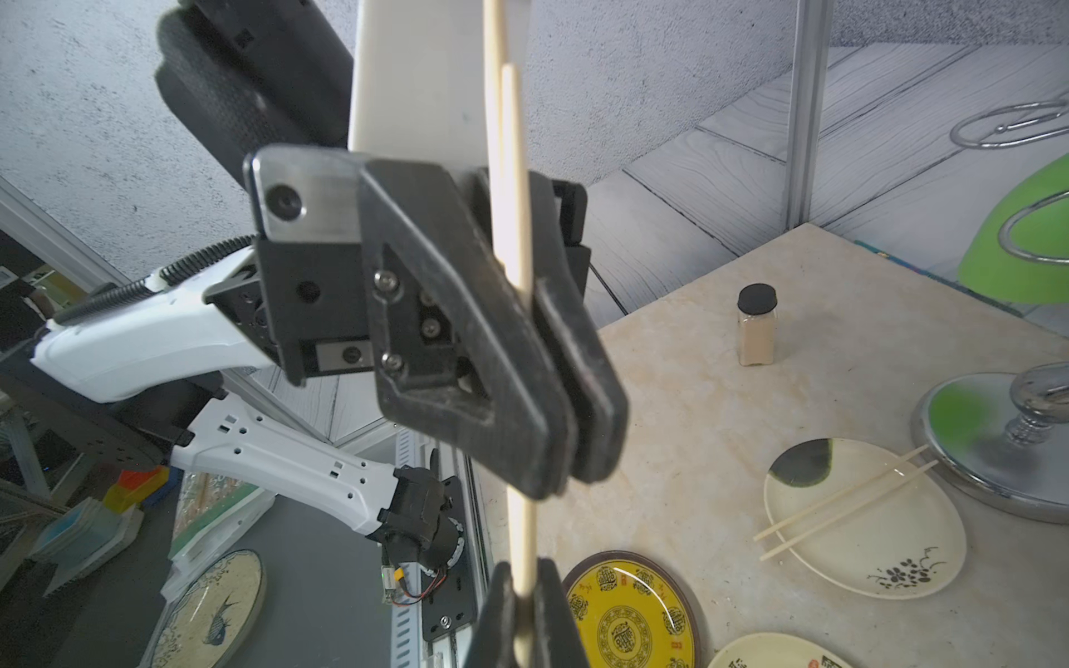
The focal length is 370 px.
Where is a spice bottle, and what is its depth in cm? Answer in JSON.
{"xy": [759, 295], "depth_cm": 47.0}
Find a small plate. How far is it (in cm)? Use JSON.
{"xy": [892, 550], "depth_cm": 34.7}
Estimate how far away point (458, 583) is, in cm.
47.5
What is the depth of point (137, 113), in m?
0.42
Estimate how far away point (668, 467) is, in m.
0.48
